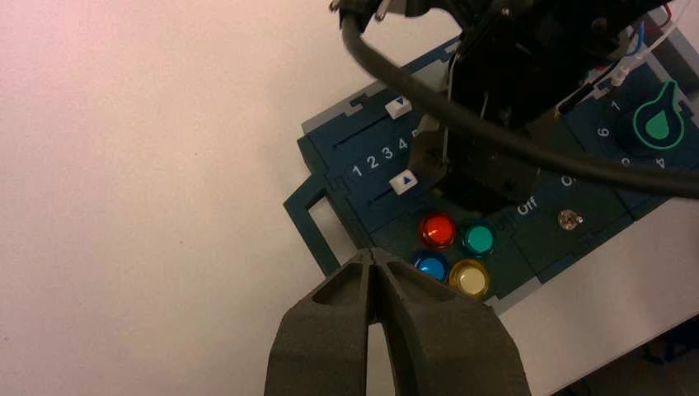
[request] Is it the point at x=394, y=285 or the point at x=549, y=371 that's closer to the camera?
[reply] The point at x=394, y=285.
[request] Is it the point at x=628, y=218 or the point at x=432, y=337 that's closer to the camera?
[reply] The point at x=432, y=337.
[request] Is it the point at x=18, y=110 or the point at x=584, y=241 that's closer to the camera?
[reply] The point at x=584, y=241.
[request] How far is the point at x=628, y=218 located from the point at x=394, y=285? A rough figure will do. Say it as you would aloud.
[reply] Three hundred two millimetres.
